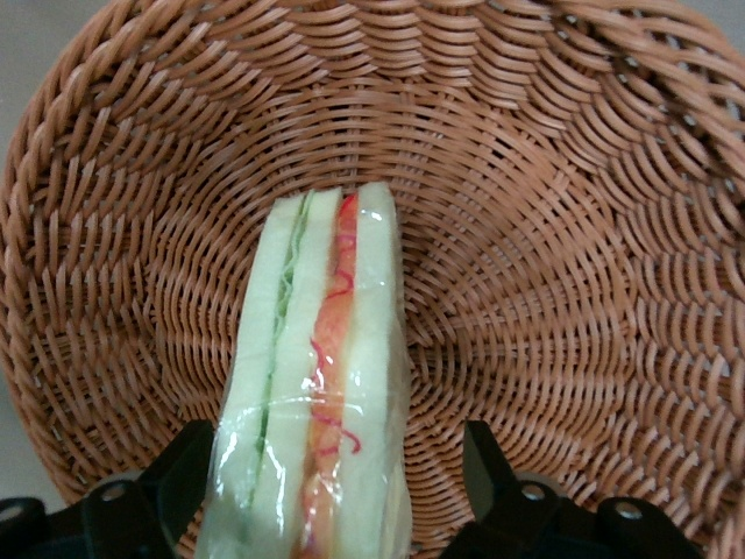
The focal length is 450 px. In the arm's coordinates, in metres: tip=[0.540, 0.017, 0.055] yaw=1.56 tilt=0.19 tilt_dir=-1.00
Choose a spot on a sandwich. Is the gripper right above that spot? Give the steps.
Sandwich: pixel (332, 384)
Going straight down, the gripper lands at: (342, 430)
Offset right in the picture ≈ 0.005 m (measured in the arm's xy plane; from this camera angle, the point appears left of the landing spot)
Offset up in the picture ≈ 0.032 m
Picture right, in the arm's axes = (cos(yaw), sin(yaw)) = (cos(1.56), sin(1.56)) = (0.011, 1.000)
Picture up, in the arm's axes = (-sin(yaw), cos(yaw)) = (-1.000, 0.011)
Move = offset right × picture right + offset up × picture up = 0.005 × (0.011, 1.000) + 0.032 × (-1.000, 0.011) = (-0.032, 0.005) m
Target = tip + move = (0.540, 0.017) + (-0.032, 0.005) = (0.508, 0.022) m
Distance to move = √((-0.032)² + 0.005²) = 0.032 m
Lined up (within 0.02 m)? 0.032 ≥ 0.02, so no
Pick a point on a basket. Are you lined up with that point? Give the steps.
Basket: pixel (559, 233)
Going straight down, the gripper lands at: (342, 430)
Offset right in the picture ≈ 0.078 m
Offset up in the picture ≈ 0.067 m
Picture right, in the arm's axes = (cos(yaw), sin(yaw)) = (cos(1.56), sin(1.56)) = (0.011, 1.000)
Picture up, in the arm's axes = (-sin(yaw), cos(yaw)) = (-1.000, 0.011)
Move = offset right × picture right + offset up × picture up = 0.078 × (0.011, 1.000) + 0.067 × (-1.000, 0.011) = (-0.066, 0.079) m
Target = tip + move = (0.540, 0.017) + (-0.066, 0.079) = (0.474, 0.096) m
Distance to move = √((-0.066)² + 0.079²) = 0.103 m
Lined up (within 0.02 m)? 0.103 ≥ 0.02, so no
